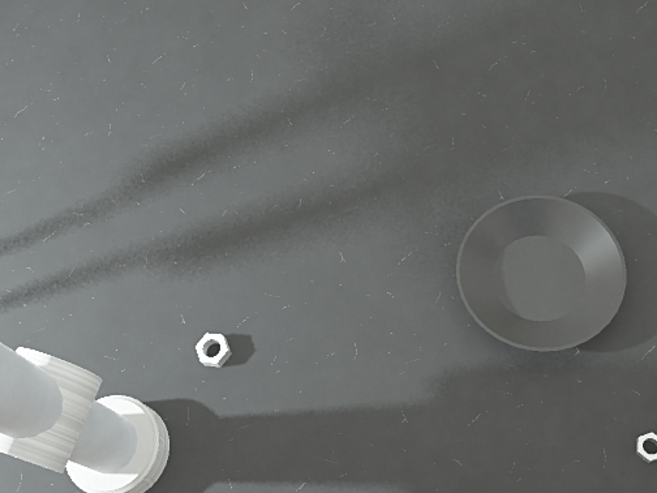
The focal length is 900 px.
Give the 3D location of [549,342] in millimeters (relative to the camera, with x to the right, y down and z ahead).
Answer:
(182, 79, 746)

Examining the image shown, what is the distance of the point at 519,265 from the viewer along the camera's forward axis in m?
0.79

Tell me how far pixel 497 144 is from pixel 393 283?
16.8cm

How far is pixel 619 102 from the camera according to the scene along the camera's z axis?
838mm

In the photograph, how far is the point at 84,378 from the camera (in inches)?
24.59

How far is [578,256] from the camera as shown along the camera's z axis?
2.573ft

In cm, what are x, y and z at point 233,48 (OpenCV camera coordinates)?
(-9.8, -20.6, 93.0)

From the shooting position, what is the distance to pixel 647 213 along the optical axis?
79.3cm

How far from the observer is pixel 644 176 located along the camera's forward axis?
806 mm

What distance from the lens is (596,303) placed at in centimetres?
75.8

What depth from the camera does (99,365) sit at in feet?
2.69

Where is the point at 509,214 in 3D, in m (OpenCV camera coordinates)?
(0.160, -0.028, 0.795)

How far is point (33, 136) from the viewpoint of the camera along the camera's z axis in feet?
3.04
